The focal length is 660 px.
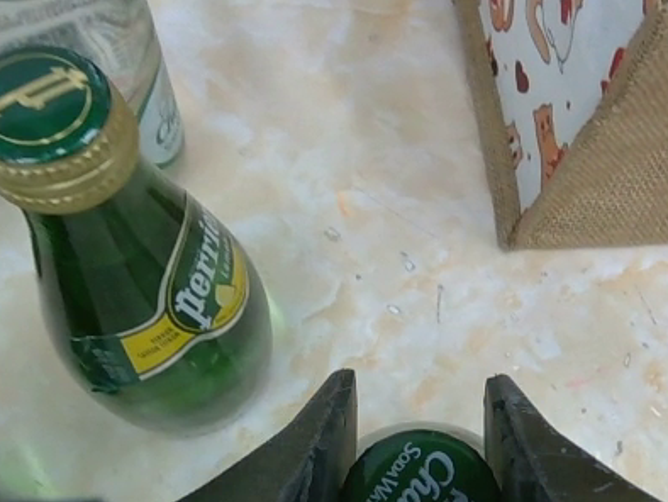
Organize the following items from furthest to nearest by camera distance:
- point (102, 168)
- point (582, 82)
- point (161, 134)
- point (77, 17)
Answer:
point (161, 134)
point (582, 82)
point (77, 17)
point (102, 168)

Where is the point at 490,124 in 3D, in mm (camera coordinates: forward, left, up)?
(347, -83, 66)

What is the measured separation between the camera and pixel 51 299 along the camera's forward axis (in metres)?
0.173

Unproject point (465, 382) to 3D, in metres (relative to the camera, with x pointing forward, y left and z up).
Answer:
(0.292, -0.059, -0.059)

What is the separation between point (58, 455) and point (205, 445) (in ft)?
0.188

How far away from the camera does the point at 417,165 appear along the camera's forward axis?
340 millimetres

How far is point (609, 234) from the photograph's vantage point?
0.315 meters

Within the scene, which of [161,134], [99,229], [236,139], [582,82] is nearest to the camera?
[99,229]

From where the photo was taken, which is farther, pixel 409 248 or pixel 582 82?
pixel 409 248

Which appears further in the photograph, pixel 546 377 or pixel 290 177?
pixel 290 177

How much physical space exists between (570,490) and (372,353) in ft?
0.720

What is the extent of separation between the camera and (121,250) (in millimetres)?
156

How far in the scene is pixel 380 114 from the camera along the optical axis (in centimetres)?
35.2

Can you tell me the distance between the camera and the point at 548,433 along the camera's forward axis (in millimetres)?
103

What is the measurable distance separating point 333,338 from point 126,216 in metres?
0.163

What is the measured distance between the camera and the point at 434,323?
0.304m

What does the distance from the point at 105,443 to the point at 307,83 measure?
20.0 centimetres

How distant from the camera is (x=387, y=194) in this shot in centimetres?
33.2

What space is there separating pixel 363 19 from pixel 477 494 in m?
0.322

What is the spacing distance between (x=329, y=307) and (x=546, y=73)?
0.140 metres

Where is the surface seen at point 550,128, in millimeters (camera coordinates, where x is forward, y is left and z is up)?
(283, -94, 54)

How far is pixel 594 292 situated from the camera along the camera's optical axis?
1.030 feet

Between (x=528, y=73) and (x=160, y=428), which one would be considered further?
(x=528, y=73)
